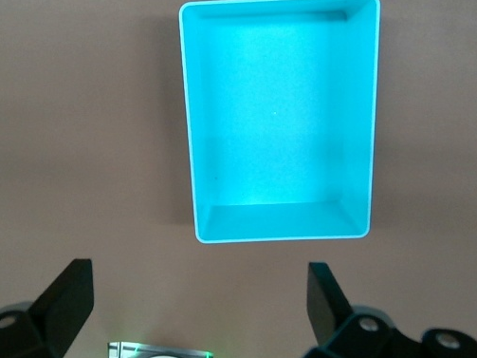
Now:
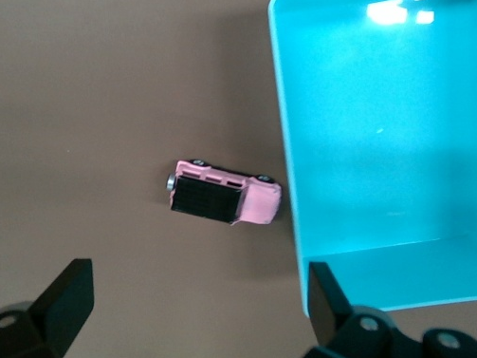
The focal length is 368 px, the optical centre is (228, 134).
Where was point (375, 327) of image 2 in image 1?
on the gripper
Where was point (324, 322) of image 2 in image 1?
on the gripper
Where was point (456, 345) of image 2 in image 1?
on the gripper
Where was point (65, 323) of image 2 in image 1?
on the gripper
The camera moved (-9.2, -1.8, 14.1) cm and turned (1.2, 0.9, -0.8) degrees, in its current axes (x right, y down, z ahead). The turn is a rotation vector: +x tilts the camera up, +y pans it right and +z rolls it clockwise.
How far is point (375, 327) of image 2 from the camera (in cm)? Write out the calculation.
Match in image 1: it moves with the camera, so can't triangulate
Depth by eye ~ 10.1 cm
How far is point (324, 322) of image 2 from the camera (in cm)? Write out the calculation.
Match in image 1: it moves with the camera, so can't triangulate
Depth by eye ~ 12.2 cm
